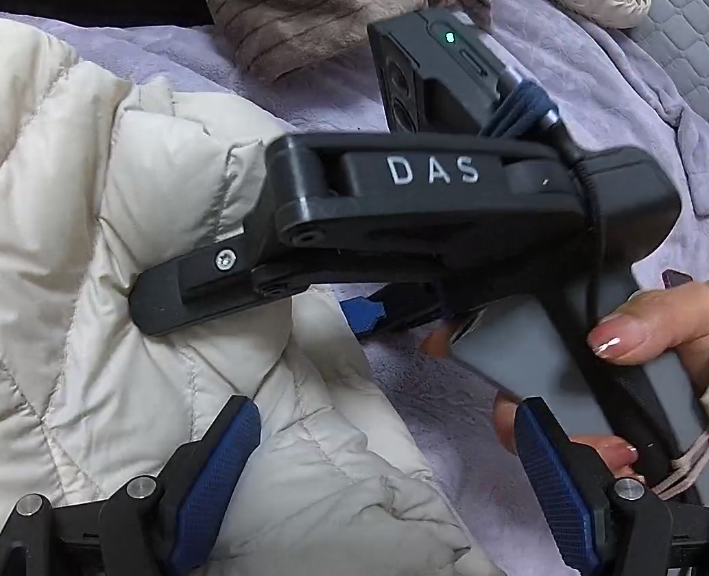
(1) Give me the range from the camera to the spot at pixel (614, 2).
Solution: I'd say 418 millimeters.
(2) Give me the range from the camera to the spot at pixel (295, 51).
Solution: I'd say 224 millimeters.
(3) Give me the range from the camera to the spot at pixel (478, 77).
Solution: I'd say 105 millimeters.
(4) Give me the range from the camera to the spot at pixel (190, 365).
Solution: I'd say 118 millimeters.
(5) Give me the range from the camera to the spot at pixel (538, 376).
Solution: I'd say 110 millimeters.
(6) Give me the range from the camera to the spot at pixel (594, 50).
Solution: I'd say 448 millimeters.
